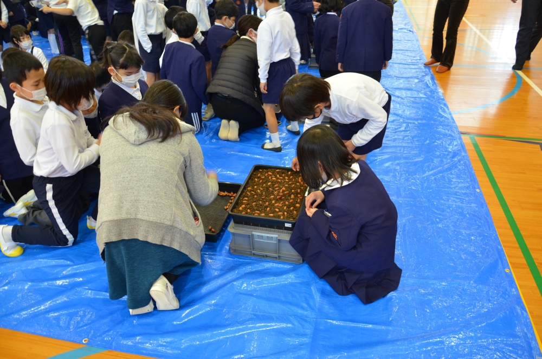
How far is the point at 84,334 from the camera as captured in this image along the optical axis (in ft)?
5.89

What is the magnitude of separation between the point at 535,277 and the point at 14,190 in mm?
3401

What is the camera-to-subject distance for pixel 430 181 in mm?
2809

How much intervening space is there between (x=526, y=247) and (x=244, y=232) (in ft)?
5.63

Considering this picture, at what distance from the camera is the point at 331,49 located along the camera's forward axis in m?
4.20

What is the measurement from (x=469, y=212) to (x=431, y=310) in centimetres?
93

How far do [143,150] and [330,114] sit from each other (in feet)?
3.90

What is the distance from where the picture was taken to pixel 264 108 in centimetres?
338

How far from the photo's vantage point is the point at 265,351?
5.58ft

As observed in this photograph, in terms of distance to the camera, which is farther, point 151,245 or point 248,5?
point 248,5

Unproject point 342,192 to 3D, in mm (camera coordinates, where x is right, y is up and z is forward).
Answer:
(343, -61, 1771)

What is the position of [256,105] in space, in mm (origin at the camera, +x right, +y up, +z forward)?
(-135, 695, 3480)

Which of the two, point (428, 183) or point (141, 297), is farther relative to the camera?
point (428, 183)

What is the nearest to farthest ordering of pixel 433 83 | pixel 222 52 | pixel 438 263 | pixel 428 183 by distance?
pixel 438 263
pixel 428 183
pixel 222 52
pixel 433 83

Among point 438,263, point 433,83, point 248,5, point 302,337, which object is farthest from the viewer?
point 248,5

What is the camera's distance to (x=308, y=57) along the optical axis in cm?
525

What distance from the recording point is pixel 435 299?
1.92 m

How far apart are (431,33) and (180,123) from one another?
693cm

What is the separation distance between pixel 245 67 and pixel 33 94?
176 cm

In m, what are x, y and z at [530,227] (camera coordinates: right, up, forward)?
(1.69, -0.31, 2.41)

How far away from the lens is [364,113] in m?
2.28

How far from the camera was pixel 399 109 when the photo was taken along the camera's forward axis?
3.96m

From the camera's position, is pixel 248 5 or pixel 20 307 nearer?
pixel 20 307
